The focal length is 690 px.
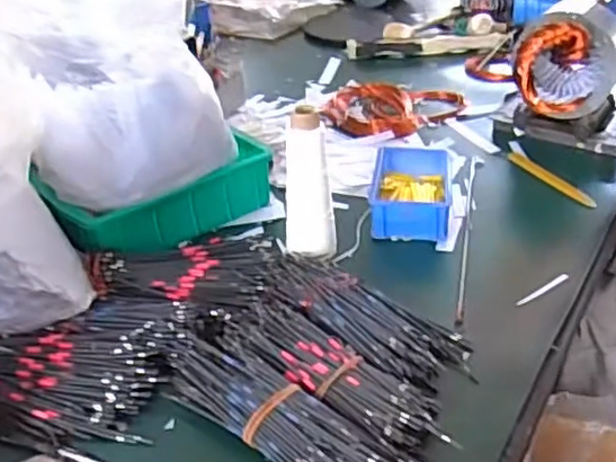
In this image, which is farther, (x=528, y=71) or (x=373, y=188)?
(x=528, y=71)

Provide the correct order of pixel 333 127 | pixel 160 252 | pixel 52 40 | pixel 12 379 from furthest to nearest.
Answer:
1. pixel 333 127
2. pixel 160 252
3. pixel 52 40
4. pixel 12 379

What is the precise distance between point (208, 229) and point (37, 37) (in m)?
0.273

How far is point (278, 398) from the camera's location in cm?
57.4

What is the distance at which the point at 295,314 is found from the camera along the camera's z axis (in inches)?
26.61

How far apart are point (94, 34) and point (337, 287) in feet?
1.136

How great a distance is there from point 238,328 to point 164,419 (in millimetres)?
105

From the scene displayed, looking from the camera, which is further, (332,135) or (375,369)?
(332,135)

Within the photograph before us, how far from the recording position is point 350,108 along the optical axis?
45.07 inches

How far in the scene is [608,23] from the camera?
3.068 feet

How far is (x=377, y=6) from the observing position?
5.553 ft

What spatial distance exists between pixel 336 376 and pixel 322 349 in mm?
38

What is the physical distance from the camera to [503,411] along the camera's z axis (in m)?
0.578

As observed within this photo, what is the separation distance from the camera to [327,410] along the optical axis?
0.562m

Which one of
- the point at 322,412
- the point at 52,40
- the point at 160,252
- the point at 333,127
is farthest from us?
the point at 333,127

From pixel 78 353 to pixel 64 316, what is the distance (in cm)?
5.5

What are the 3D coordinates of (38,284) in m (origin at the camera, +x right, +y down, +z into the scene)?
(-0.244, 0.050, 0.667)

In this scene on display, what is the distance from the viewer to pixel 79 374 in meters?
0.632

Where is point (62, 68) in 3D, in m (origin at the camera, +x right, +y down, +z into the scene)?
(-0.240, -0.160, 0.723)

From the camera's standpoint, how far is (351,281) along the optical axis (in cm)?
71.7

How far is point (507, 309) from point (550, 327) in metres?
0.053

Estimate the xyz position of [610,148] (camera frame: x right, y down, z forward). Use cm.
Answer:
(44.6, -12.2, 97.7)

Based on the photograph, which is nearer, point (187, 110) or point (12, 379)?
point (12, 379)
